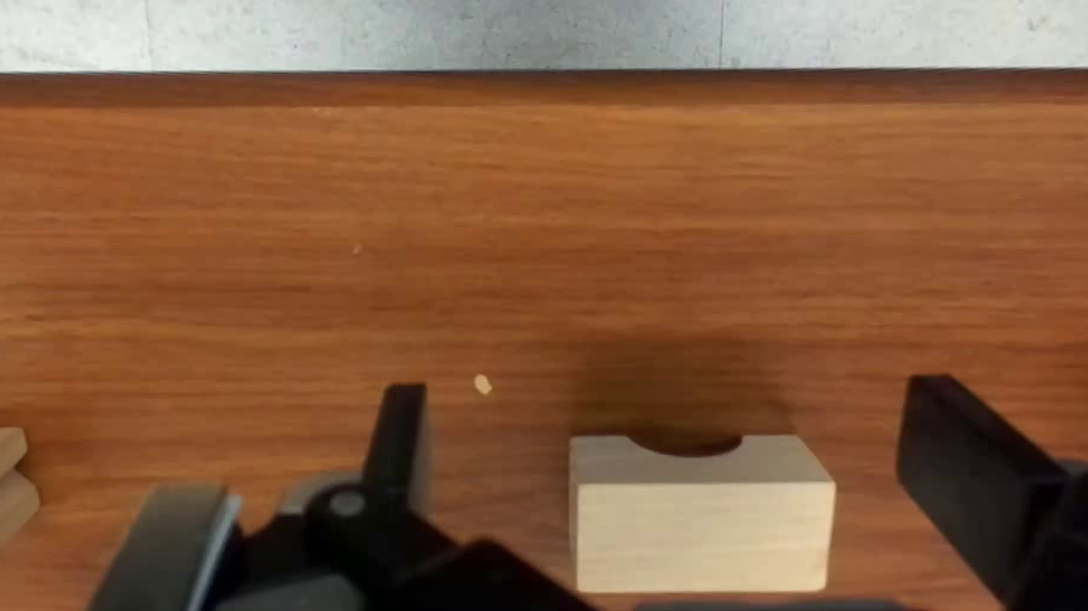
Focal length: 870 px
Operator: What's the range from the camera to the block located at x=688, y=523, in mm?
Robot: 198 mm
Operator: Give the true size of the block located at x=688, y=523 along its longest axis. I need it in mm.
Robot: 59 mm
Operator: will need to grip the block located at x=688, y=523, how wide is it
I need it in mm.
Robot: 31 mm
